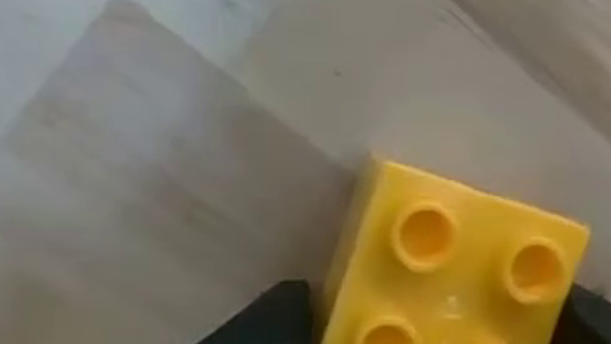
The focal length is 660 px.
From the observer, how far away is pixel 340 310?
8.7cm

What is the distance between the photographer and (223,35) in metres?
0.10

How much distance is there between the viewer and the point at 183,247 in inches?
4.08

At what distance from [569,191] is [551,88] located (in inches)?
0.69

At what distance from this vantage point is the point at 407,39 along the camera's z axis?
0.336 feet

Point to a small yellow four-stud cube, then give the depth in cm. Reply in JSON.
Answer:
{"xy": [448, 286], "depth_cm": 8.7}

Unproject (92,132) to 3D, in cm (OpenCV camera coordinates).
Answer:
(-3.1, -0.6, 10.1)

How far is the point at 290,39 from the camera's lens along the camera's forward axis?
0.333 ft

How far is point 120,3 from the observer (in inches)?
3.94

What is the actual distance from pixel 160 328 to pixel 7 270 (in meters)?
0.02

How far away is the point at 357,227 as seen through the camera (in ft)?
0.29

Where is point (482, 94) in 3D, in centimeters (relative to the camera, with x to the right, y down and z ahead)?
(2.8, -1.2, 10.4)

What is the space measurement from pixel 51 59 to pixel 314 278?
0.05 m

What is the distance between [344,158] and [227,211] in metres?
0.02

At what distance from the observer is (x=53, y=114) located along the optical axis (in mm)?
101
